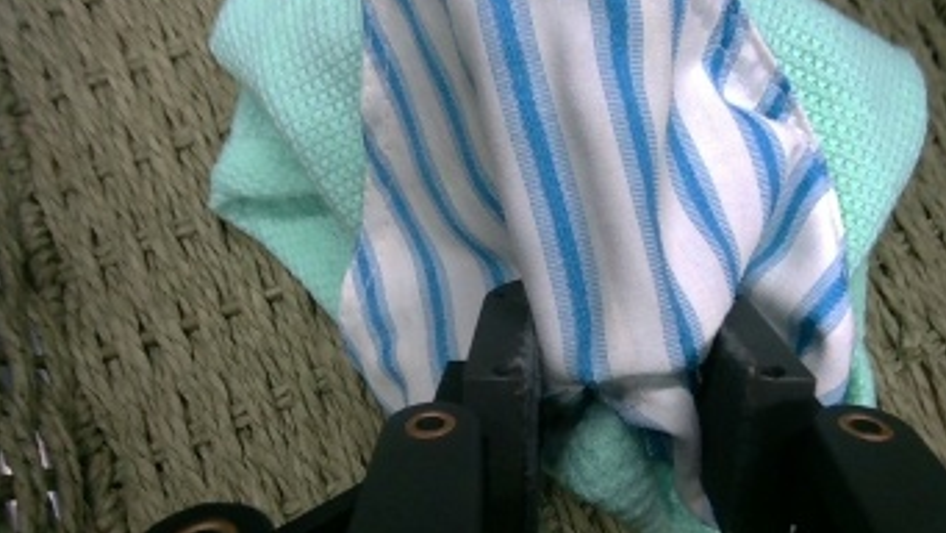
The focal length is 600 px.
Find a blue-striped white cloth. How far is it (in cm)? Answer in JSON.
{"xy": [595, 159], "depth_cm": 7.9}
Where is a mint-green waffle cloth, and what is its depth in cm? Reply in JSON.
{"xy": [287, 43], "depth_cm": 11.3}
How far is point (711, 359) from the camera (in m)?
0.08
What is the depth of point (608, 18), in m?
0.07
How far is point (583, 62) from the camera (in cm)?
7.6
